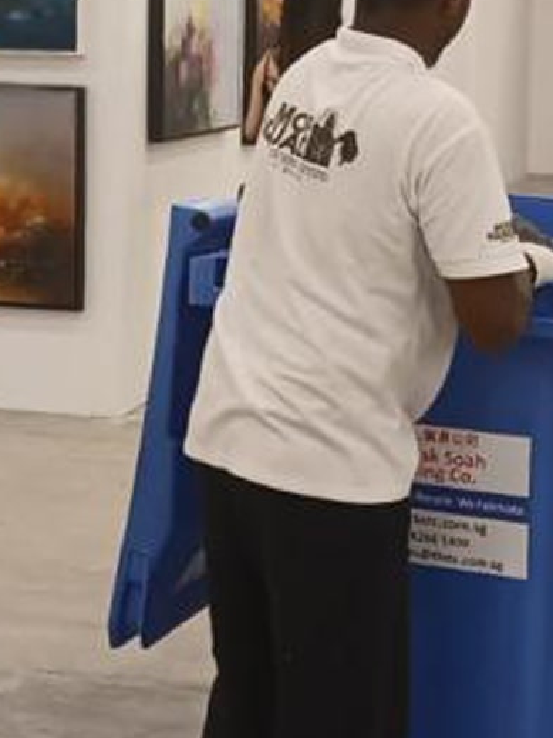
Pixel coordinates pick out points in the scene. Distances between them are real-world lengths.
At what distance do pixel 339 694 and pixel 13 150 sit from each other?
15.8 ft

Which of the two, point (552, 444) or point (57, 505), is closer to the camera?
point (552, 444)

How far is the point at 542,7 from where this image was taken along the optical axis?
18.0 m

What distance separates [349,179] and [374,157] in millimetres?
43

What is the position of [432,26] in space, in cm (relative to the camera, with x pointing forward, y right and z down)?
(271, 20, -44)

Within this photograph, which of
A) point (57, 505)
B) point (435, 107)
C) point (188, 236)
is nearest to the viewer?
point (435, 107)

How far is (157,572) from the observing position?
3.11m

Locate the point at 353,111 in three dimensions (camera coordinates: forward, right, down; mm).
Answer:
(2621, 95, -319)

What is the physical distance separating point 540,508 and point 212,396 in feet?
1.63

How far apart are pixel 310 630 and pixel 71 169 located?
4.71 meters

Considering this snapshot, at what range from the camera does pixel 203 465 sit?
110 inches

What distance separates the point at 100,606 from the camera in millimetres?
4955

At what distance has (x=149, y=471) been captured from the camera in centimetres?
309

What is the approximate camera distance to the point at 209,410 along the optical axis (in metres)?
2.76

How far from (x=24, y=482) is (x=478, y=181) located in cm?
382

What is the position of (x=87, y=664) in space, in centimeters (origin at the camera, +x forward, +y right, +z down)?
(451, -40, 63)

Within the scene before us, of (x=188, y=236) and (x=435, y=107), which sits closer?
(x=435, y=107)

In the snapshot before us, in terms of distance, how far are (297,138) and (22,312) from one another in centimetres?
480

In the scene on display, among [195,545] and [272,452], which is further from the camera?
[195,545]

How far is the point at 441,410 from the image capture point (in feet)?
9.67

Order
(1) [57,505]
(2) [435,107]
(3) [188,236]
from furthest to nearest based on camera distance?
(1) [57,505]
(3) [188,236]
(2) [435,107]

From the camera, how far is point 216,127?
8.04m

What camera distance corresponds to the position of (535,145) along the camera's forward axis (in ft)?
58.8
